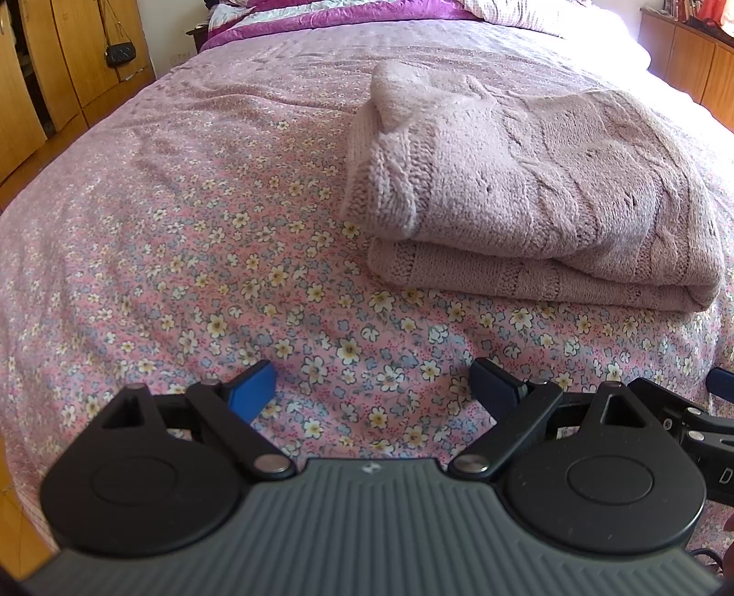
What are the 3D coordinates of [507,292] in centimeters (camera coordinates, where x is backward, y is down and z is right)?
(-13.8, 0.5, 5.8)

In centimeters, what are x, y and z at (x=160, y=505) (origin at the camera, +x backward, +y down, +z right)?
(-4.2, 4.0, -3.7)

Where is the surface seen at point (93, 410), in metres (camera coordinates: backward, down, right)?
(-0.116, 0.063, -0.135)

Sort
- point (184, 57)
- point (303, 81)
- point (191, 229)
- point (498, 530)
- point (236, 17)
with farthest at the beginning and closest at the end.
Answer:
1. point (184, 57)
2. point (236, 17)
3. point (303, 81)
4. point (191, 229)
5. point (498, 530)

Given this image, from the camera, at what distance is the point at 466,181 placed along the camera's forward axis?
10.5 cm

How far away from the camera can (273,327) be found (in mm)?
145

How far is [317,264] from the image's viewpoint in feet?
0.546

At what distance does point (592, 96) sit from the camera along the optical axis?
0.561 feet

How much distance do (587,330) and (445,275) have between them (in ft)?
0.256

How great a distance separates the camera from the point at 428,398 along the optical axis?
0.411ft

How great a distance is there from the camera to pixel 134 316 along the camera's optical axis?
0.495 ft

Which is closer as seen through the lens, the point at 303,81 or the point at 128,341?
the point at 128,341

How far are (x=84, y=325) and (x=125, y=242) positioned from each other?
0.069 meters

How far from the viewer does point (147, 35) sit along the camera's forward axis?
159.7 centimetres

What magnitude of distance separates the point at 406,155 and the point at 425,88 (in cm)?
9.5

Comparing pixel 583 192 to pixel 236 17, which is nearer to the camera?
pixel 583 192

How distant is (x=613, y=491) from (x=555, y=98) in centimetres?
22.7

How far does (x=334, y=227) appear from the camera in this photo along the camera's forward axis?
0.181m

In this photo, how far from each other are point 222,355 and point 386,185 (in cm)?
10.0

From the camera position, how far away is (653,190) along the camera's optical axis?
113mm

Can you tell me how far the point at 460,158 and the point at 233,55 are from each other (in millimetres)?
936

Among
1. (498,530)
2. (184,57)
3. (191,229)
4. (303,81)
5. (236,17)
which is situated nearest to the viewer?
(498,530)
